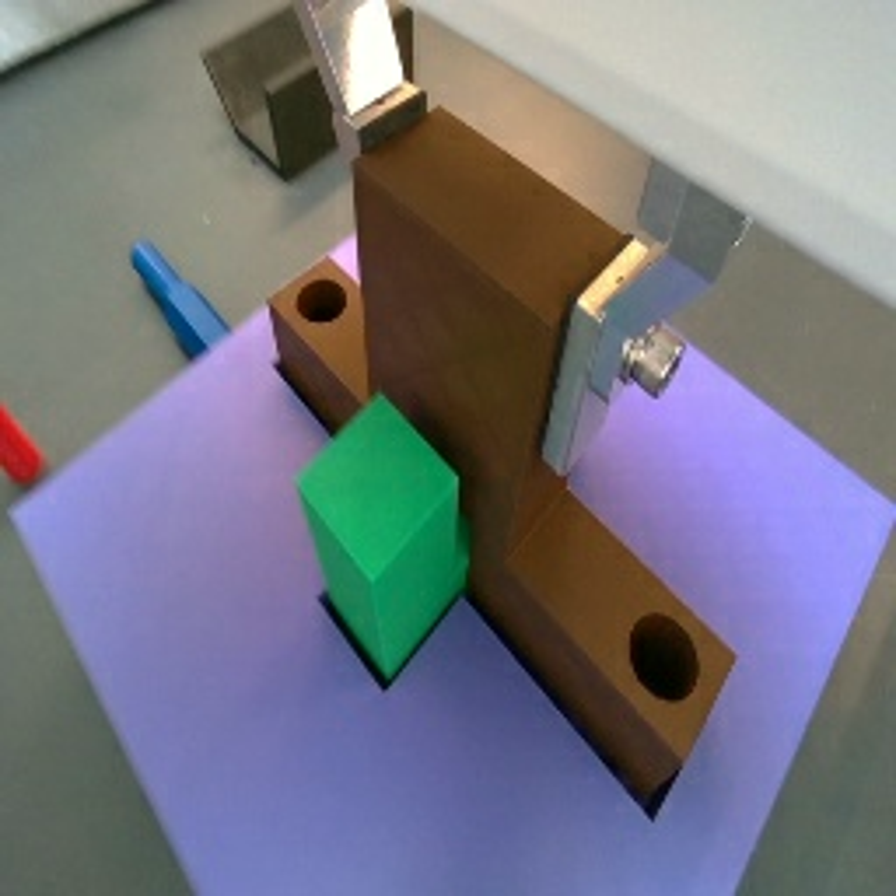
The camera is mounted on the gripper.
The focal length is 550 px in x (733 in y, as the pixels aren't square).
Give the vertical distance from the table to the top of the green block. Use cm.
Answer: 11.0
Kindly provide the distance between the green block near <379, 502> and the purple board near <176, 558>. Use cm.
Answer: 9.6
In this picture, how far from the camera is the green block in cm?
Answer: 13.3
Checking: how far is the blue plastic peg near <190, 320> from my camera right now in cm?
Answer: 28.3
